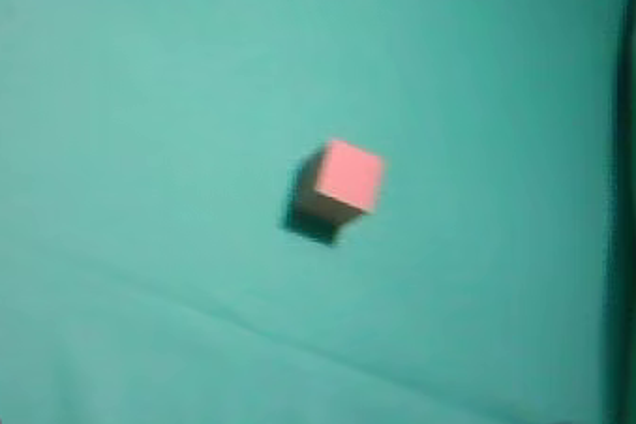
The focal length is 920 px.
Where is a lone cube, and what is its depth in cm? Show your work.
Location: (340, 181)
Endpoints: (326, 220), (355, 147)
Apparent size = √((355 - 326)² + (220 - 147)²) = 79 px
Real size ≈ 4.0 cm
Depth = focal length · real size / apparent size = 920 · 4.0 / 79 = 46.6 cm
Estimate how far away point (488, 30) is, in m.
0.555
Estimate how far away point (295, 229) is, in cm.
46.1
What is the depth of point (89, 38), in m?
0.446
